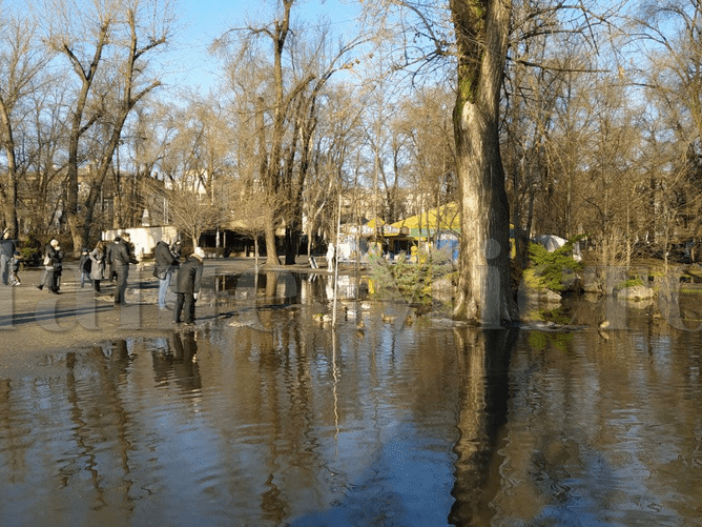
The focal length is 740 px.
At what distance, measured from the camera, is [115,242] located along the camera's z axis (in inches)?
676

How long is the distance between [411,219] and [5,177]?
31.3 metres

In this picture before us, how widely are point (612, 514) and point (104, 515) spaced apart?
10.6 feet

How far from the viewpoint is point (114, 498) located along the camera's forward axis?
16.3 ft

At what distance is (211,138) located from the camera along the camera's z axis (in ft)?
189

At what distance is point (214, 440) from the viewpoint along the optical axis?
6367mm

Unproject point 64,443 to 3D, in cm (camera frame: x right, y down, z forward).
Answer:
(-243, 152, 622)

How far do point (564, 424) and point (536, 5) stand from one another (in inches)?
392

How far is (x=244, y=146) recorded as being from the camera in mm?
42899

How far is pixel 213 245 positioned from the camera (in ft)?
217

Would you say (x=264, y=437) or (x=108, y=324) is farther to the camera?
(x=108, y=324)

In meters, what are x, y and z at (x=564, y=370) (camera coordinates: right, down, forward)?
(2.87, 1.44, 9.96)

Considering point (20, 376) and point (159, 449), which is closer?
point (159, 449)

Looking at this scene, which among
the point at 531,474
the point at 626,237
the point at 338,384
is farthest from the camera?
the point at 626,237

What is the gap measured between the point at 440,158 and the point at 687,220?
1107cm

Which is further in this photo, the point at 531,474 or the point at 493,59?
the point at 493,59

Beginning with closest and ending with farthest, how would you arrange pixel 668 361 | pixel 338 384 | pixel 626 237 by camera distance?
pixel 338 384
pixel 668 361
pixel 626 237

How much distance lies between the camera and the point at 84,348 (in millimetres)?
11318

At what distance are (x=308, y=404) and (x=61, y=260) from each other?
14550mm

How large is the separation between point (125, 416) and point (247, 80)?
39002mm

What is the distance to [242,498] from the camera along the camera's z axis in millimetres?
4996

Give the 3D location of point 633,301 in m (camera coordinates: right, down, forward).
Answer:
(8.59, 1.15, 22.58)

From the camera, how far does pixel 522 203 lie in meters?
38.2
